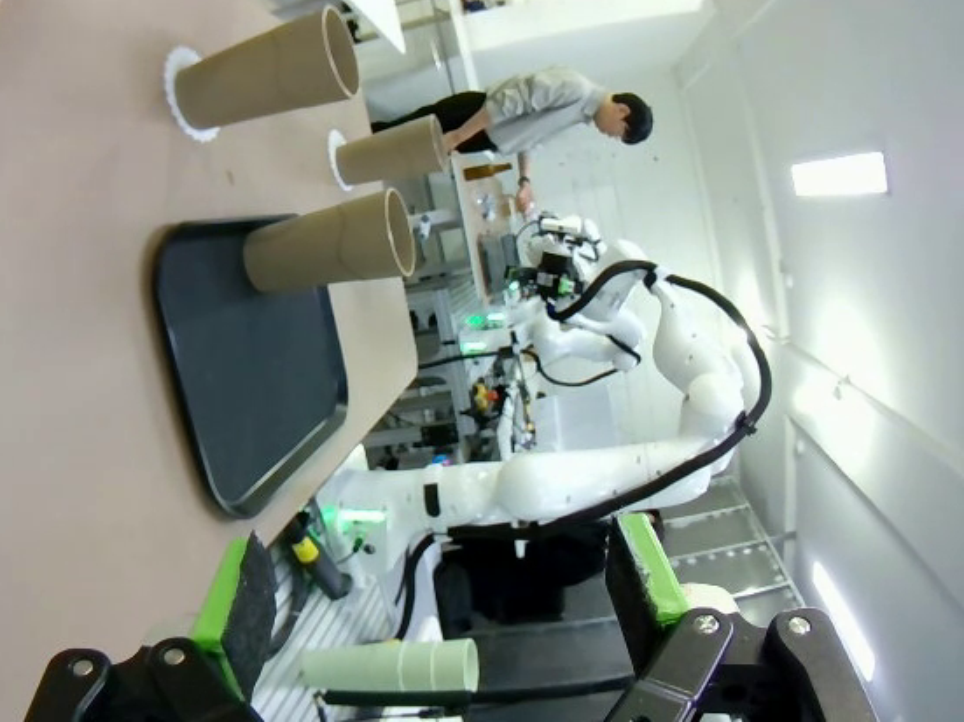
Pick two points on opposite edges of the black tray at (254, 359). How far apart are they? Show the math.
Physical size ≈ 26.1 cm
Opposite edges: (224, 222), (282, 481)
Size in pixels = √((282 - 224)² + (481 - 222)²) = 265 px
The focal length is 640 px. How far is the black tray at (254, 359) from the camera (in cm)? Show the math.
Depth = focal length × physical size / size in pixels = 640 × 26.1 / 265 = 63.0 cm
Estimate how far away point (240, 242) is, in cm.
62.5
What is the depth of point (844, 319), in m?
2.89
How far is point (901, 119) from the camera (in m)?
2.04
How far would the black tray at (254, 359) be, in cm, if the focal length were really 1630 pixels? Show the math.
Depth = focal length × physical size / size in pixels = 1630 × 26.1 / 265 = 160.5 cm
